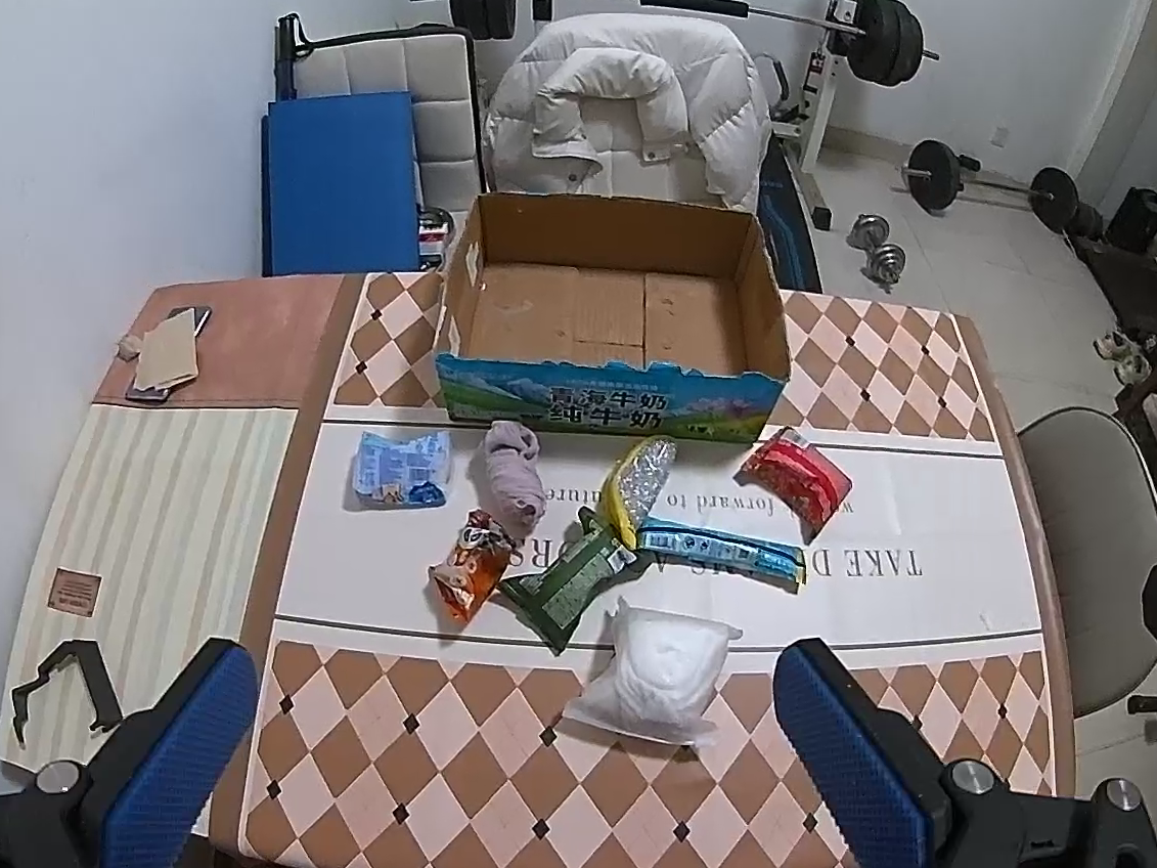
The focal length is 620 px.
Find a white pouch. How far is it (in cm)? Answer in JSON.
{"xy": [657, 675], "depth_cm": 48.1}
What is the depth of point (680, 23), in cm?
102.4
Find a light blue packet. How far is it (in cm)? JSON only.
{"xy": [399, 466], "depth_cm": 61.9}
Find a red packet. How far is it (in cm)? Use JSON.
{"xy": [796, 480], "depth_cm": 60.4}
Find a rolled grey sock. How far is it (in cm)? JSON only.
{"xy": [515, 474], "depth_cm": 60.1}
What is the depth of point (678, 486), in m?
0.632
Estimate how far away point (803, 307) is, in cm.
75.9
